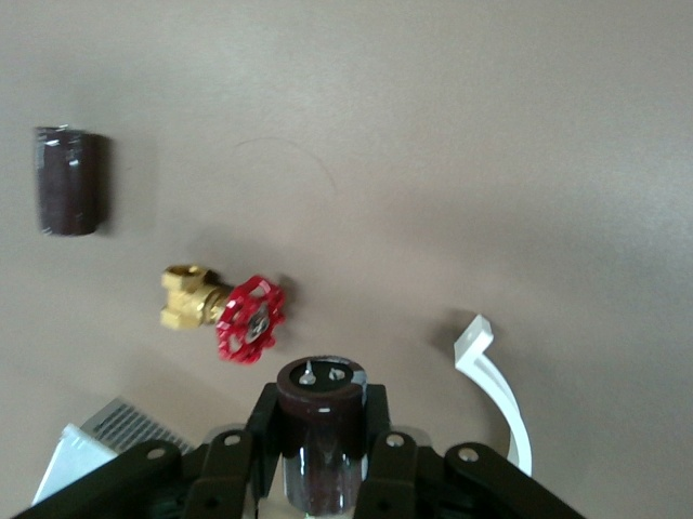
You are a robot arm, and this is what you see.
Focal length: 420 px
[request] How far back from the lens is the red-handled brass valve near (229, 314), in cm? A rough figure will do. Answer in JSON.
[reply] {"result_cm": 22}
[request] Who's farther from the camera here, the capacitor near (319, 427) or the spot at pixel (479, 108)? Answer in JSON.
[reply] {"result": "spot at pixel (479, 108)"}
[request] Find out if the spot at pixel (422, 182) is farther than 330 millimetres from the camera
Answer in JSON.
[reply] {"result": false}
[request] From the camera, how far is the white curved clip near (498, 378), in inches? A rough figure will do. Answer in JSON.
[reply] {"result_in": 9}
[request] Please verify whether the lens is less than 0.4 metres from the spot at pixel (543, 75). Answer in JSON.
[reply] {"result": true}
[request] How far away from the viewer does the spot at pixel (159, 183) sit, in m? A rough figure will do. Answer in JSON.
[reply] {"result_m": 0.26}
